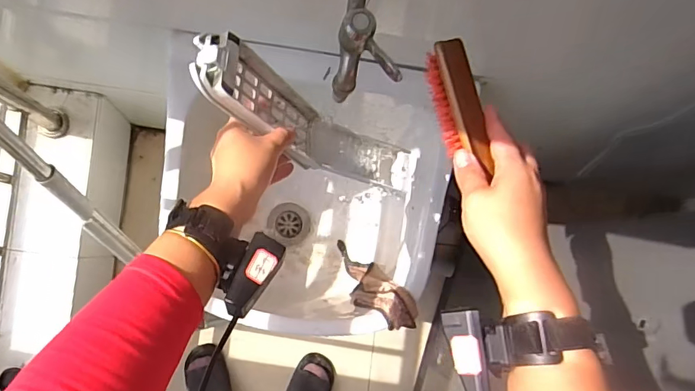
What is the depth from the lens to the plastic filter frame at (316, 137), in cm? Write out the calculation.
Opposite edges: (192, 41), (406, 185)
Physical size across the line of sight ≈ 29.7 cm
Size in pixels = √((406 - 192)² + (185 - 41)²) = 258 px
Focal length ≈ 470 px
Distance = focal length · physical size / size in pixels = 470 · 29.7 / 258 = 54.1 cm
